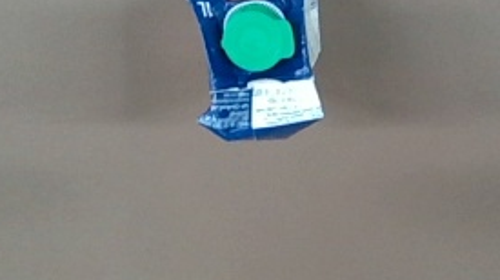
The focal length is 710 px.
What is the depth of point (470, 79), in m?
0.543
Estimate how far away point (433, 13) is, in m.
0.532
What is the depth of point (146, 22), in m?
0.535
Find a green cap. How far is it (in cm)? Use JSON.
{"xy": [257, 40], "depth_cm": 33.3}
